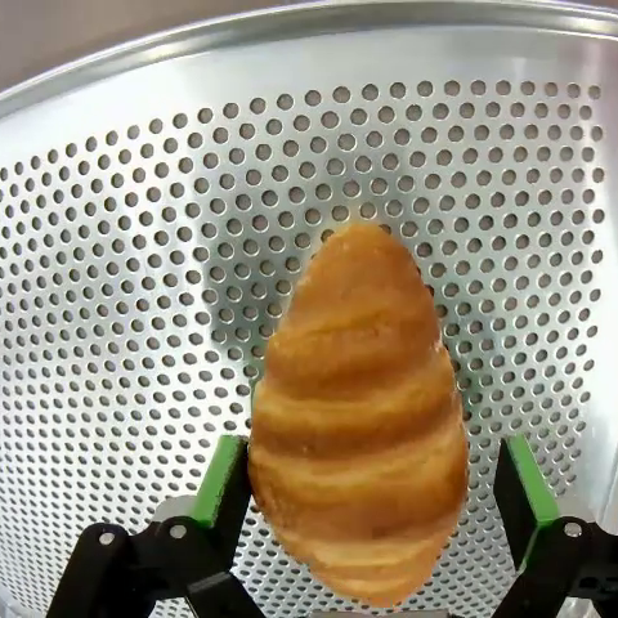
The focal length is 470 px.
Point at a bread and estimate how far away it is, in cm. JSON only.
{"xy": [359, 386], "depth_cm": 11.6}
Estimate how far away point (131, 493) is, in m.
0.172
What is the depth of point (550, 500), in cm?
10.0
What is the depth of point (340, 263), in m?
0.119
